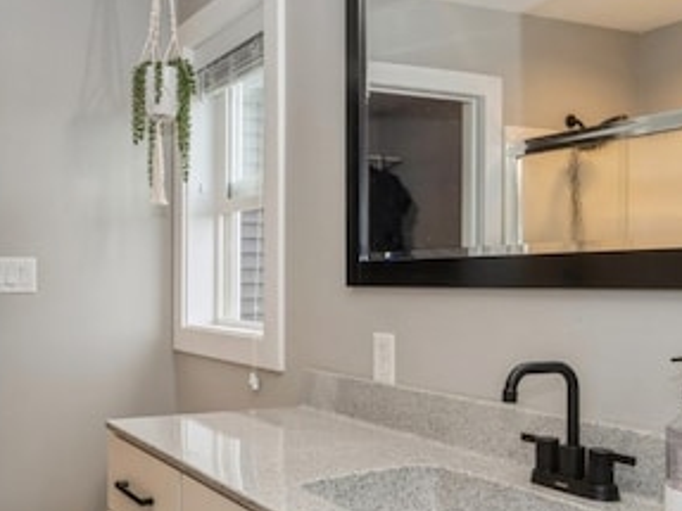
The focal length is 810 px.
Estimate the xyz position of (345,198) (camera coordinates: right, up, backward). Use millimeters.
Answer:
(4, 138, -2006)

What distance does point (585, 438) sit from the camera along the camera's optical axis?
1.42m

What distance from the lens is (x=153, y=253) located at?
9.40 feet

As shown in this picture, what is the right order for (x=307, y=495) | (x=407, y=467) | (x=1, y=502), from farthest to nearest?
1. (x=1, y=502)
2. (x=407, y=467)
3. (x=307, y=495)

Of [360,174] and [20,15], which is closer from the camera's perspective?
[360,174]

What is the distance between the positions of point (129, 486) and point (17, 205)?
1.28 metres

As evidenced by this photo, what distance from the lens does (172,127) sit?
2687mm

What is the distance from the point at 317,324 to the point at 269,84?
70 cm

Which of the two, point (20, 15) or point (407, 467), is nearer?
point (407, 467)

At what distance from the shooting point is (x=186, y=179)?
8.41 ft

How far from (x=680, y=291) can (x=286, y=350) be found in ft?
3.80

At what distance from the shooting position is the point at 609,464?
131 cm

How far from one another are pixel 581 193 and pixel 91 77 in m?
1.89

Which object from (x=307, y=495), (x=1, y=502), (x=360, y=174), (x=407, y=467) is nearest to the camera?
(x=307, y=495)

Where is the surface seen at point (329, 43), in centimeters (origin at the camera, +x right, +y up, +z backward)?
(-4, 54, -209)

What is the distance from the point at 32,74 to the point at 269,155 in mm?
975

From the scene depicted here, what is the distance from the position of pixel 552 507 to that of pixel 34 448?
189 cm

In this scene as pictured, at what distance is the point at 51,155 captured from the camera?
266cm

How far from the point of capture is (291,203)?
223 centimetres

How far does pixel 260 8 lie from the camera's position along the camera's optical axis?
7.88 feet

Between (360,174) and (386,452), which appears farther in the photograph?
(360,174)

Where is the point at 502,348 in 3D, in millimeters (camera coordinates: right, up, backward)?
(304, -181, -1614)

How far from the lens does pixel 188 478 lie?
1.45 metres
